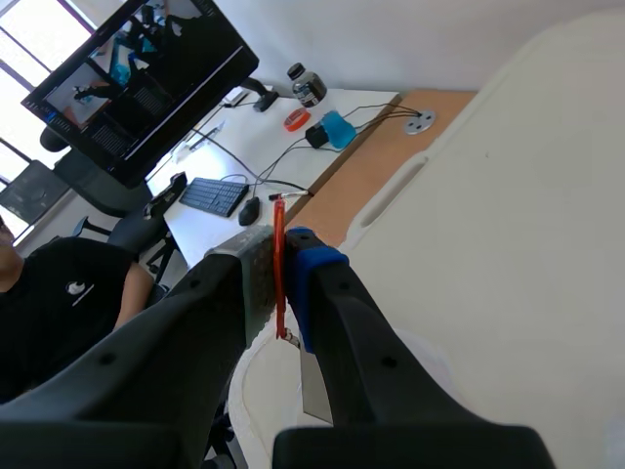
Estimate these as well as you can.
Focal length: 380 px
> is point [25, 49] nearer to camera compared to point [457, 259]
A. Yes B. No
B
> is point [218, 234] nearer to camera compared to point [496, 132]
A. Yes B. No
B
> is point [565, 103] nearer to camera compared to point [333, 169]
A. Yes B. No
A
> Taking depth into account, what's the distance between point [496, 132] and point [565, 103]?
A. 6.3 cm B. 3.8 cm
A
